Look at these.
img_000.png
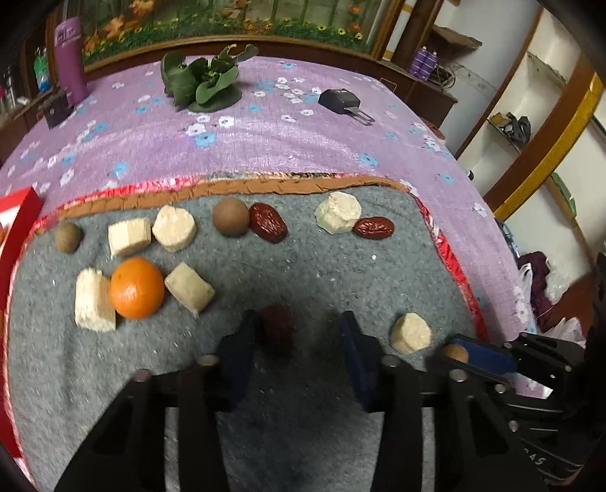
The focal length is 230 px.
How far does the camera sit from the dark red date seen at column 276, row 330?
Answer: Approx. 4.6 in.
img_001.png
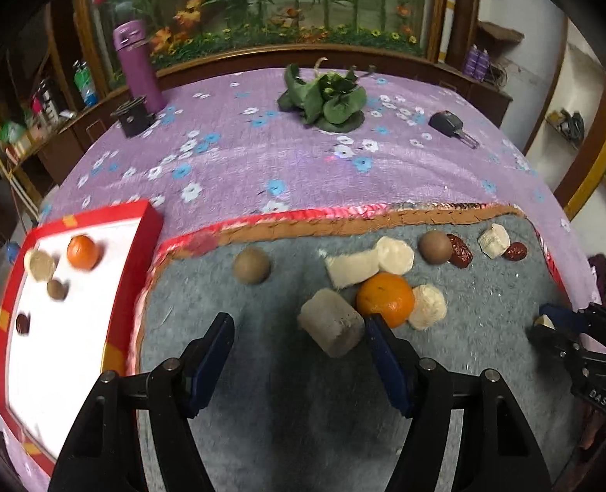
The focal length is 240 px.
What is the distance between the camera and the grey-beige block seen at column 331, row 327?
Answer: Approx. 4.5 in.
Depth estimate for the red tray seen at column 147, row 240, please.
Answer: Approx. 6.4 in.
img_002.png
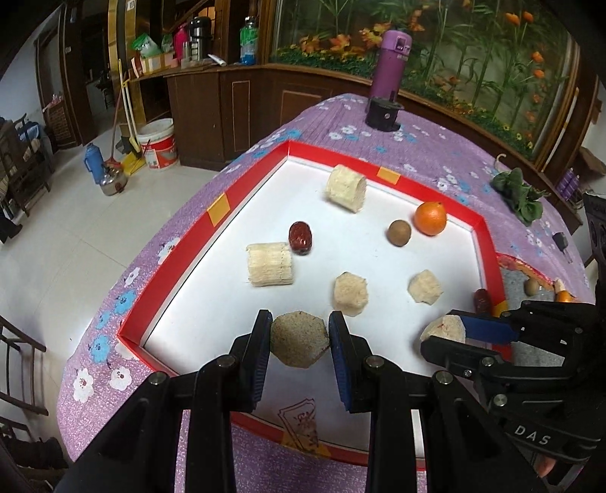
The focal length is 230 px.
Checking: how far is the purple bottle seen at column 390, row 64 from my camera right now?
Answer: Approx. 13.2 in.
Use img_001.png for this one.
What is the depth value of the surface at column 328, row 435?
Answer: Approx. 3.9 in.
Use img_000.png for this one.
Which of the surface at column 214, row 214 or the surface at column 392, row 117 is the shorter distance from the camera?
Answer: The surface at column 214, row 214.
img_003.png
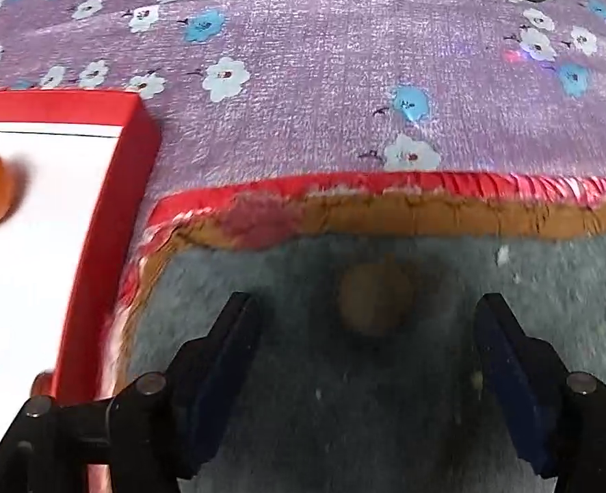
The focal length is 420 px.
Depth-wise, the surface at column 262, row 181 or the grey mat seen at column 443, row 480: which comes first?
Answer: The grey mat seen at column 443, row 480.
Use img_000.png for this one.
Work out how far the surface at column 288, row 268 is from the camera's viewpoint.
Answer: Approx. 5.7 in.
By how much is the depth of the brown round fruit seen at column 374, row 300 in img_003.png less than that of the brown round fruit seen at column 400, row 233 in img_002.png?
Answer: 2.7 in.
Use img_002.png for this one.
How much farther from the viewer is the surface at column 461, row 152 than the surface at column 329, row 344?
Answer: Approx. 12.5 in.
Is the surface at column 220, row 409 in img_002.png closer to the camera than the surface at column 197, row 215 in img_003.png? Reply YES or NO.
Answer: YES.
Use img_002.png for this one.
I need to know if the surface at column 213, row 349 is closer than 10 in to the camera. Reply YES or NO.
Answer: YES.
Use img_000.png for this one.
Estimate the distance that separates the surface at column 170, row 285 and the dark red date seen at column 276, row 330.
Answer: Approx. 2.3 in.
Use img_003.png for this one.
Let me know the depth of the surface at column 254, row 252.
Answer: Approx. 5.4 in.
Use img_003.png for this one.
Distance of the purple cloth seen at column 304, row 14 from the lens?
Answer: Approx. 7.6 in.
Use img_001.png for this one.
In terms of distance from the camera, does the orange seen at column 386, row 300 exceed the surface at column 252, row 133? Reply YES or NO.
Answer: NO.
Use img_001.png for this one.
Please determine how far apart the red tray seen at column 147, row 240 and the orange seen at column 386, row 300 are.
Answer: Approx. 7.0 in.
